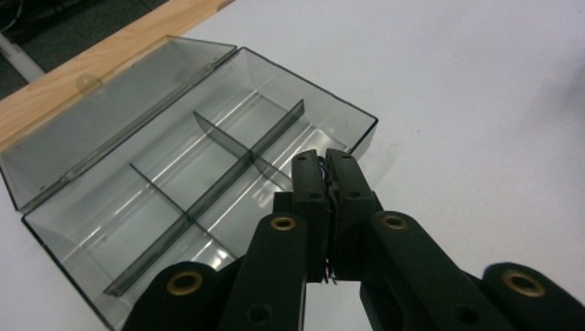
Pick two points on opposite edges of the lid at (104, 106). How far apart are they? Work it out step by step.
Actual span ≈ 20.1 cm
Edge pixels: (7, 182), (190, 40)
Apparent span = √((190 − 7)² + (182 − 40)²) = 232 px
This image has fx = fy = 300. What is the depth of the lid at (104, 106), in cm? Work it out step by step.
Depth = focal length × actual span / apparent span = 300 × 20.1 / 232 = 26.0 cm
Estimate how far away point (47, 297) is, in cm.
18.9
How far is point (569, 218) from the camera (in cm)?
20.0
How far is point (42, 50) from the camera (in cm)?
130.9
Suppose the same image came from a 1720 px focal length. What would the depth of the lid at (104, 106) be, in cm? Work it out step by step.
Depth = focal length × actual span / apparent span = 1720 × 20.1 / 232 = 149.0 cm
